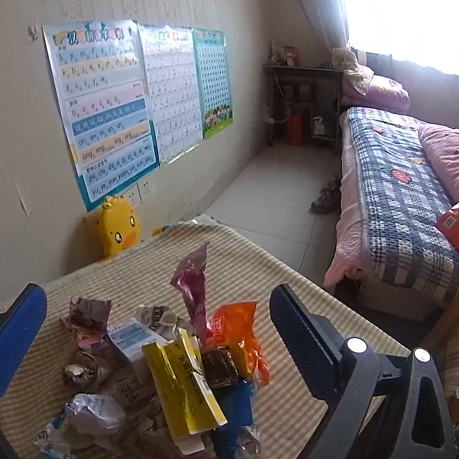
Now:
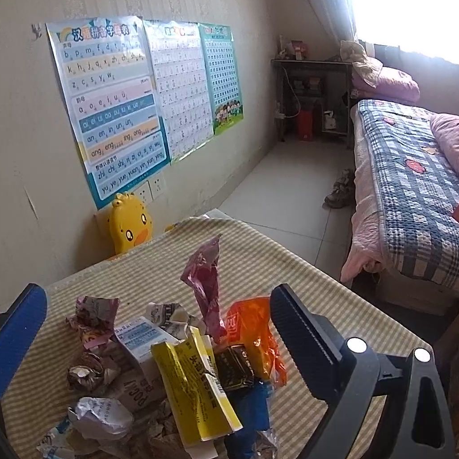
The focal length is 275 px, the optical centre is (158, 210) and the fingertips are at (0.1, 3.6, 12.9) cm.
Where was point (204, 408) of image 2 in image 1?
[191, 404]
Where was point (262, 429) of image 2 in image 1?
[246, 424]
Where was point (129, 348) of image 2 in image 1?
[121, 348]
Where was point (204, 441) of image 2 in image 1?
[191, 435]
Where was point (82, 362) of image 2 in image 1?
[76, 361]
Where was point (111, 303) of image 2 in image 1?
[105, 305]
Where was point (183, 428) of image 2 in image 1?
[172, 423]
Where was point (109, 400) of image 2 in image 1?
[103, 397]
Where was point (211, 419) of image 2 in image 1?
[198, 415]
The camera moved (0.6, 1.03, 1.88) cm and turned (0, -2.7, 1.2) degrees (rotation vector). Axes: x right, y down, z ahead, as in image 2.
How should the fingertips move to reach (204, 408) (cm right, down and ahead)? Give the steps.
Match in image 1: (191, 404)
Lens distortion: too large to triangulate
Estimated depth ~ 19.4 cm
Right of the camera ~ 4.0 cm
Down from the camera ~ 17.4 cm
Offset = (right, down, depth) - fingertips = (4.0, 17.4, 19.4) - (0.1, 3.6, 12.9) = (3.9, 13.8, 6.5) cm
If I closed now, would that point be between the fingertips? no
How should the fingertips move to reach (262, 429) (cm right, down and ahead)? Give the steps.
Match in image 1: (246, 424)
Lens distortion: too large to triangulate
Estimated depth ~ 18.5 cm
Right of the camera ~ 9.8 cm
Down from the camera ~ 20.8 cm
Offset = (right, down, depth) - fingertips = (9.8, 20.8, 18.5) - (0.1, 3.6, 12.9) = (9.7, 17.2, 5.6) cm
If I closed now, would that point be between the fingertips? no
